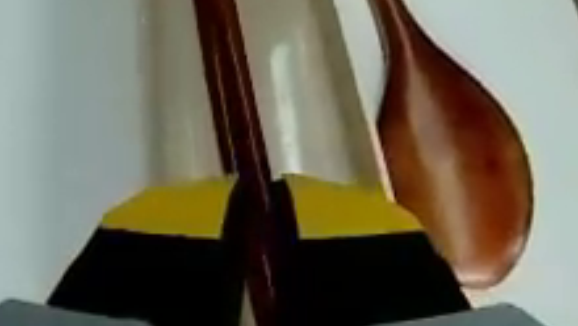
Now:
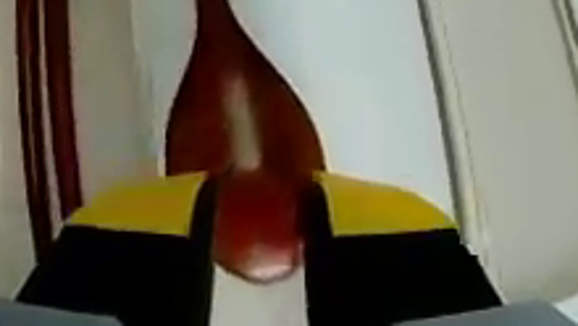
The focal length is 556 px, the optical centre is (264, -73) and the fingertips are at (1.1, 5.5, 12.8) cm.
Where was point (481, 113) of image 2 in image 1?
out of view
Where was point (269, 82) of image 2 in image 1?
[461, 89]
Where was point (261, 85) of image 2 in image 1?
[460, 92]
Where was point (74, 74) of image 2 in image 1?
[266, 104]
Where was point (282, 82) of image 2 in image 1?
[478, 87]
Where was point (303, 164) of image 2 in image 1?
[504, 161]
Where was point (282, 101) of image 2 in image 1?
[478, 104]
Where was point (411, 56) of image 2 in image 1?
out of view
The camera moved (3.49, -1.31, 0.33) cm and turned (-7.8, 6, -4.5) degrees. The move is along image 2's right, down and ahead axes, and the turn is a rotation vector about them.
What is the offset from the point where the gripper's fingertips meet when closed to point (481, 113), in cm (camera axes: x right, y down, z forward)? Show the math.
Match in image 1: out of view, so can't triangulate
Estimated depth ≈ 15.2 cm
Right of the camera ≈ 6.6 cm
Down from the camera ≈ 5.6 cm
Offset = (right, down, depth) - fingertips = (6.6, 5.6, 15.2) - (1.1, 5.5, 12.8) = (5.5, 0.1, 2.4) cm
Between the fingers? no
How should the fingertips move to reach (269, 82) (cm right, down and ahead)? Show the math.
Match in image 1: (461, 89)
Lens distortion: too large to triangulate
Estimated depth ≈ 14.5 cm
Right of the camera ≈ 0.1 cm
Down from the camera ≈ 4.2 cm
Offset = (right, down, depth) - fingertips = (0.1, 4.2, 14.5) - (1.1, 5.5, 12.8) = (-1.0, -1.3, 1.7) cm
Between the fingers? no
